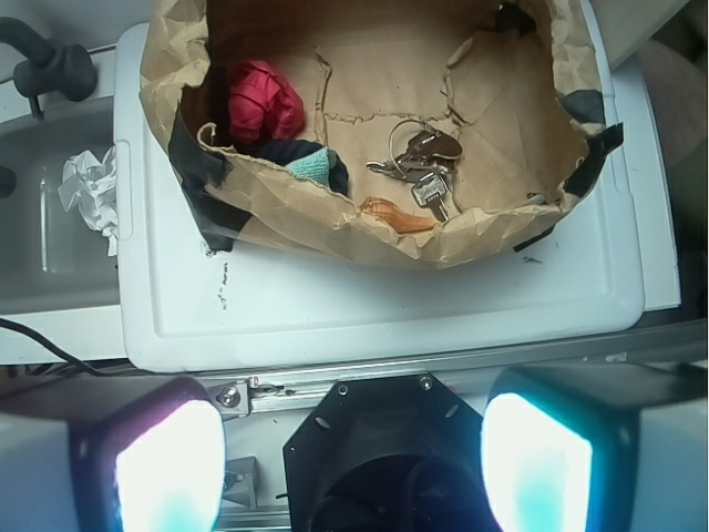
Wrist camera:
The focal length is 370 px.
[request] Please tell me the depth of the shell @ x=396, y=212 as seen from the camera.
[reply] Around 272 mm
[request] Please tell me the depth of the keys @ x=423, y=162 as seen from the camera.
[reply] Around 285 mm
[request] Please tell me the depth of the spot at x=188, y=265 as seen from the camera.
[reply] Around 291 mm
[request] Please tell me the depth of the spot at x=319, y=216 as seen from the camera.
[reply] Around 161 mm
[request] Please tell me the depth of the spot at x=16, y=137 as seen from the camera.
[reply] Around 324 mm
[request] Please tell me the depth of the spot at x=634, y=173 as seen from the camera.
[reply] Around 282 mm
